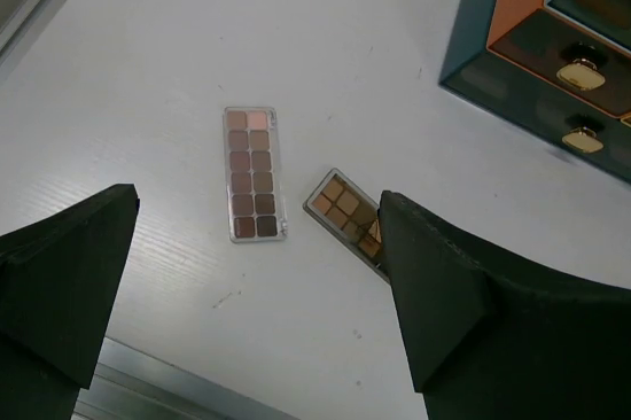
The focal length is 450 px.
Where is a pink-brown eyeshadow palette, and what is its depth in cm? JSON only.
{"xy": [256, 212], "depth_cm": 41.7}
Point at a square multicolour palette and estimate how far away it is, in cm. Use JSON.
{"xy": [337, 204], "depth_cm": 43.8}
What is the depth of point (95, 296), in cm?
11.9
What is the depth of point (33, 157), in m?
0.390
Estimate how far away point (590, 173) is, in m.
0.538
